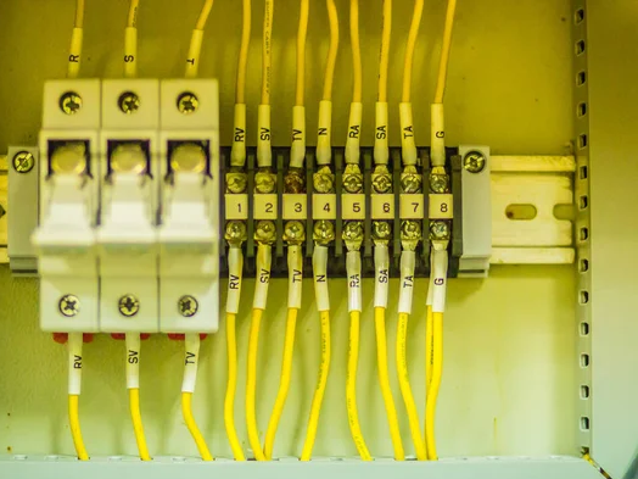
Query: Depth reading at pixel x=487, y=347?
[a] 27.1 inches
[b] 14.5 inches
Result: b
Query: So is pixel x=525, y=273 further from the camera than 20 inches, would you say?
[a] Yes
[b] No
Result: b
Query: What's the depth to the yellow electrical wire at x=283, y=380?
[a] 13.8 inches
[b] 6.3 inches
Result: a
Query: How far back from the lens is the white wire marker sleeve at x=324, y=133?
[a] 8.3 inches
[b] 13.8 inches
[c] 3.0 inches
[d] 4.9 inches
Result: b
Query: What's the camera depth reading for pixel x=469, y=363?
[a] 2.1 inches
[b] 7.5 inches
[c] 14.5 inches
[d] 3.9 inches
Result: c
Query: I'd like to know the distance between the yellow electrical wire at x=283, y=380 and pixel x=357, y=238.
[a] 2.1 inches
[b] 3.3 inches
Result: a
Query: Pixel x=469, y=363 to the white wire marker sleeve at x=324, y=133, how far?
[a] 1.0 inches
[b] 3.7 inches
[c] 7.2 inches
[d] 1.9 inches
Result: b
Query: What is the depth value of pixel x=357, y=238?
[a] 4.8 inches
[b] 13.7 inches
[c] 8.1 inches
Result: b
